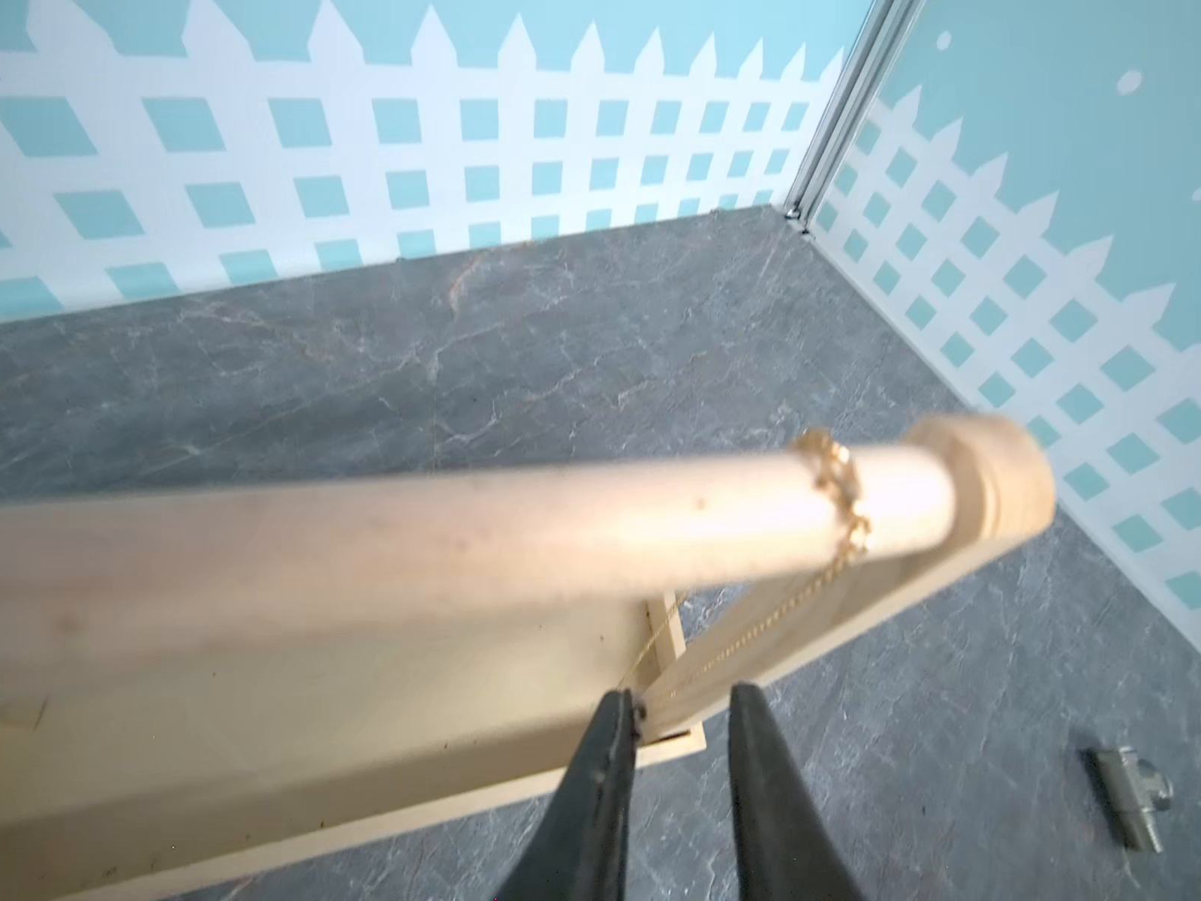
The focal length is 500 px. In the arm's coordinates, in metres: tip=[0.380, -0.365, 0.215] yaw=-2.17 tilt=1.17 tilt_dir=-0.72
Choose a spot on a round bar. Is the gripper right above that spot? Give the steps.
Round bar: pixel (107, 583)
Spot straight below the gripper: (569, 814)
Gap right in the picture ≈ -0.064 m
Gap up in the picture ≈ -0.002 m
Picture right, in the arm's axes = (cos(yaw), sin(yaw)) = (cos(-2.17), sin(-2.17)) = (-0.564, -0.826)
Picture up, in the arm's axes = (-sin(yaw), cos(yaw)) = (0.826, -0.564)
Move = gap right × picture right + gap up × picture up = -0.064 × (-0.564, -0.826) + (-0.002) × (0.826, -0.564) = (0.034, 0.054) m
Target = tip + move = (0.380, -0.365) + (0.034, 0.054) = (0.414, -0.311) m
Length of the move = √(0.034² + 0.054²) = 0.064 m
Lined up (within 0.02 m)? 0.064 ≥ 0.02, so no
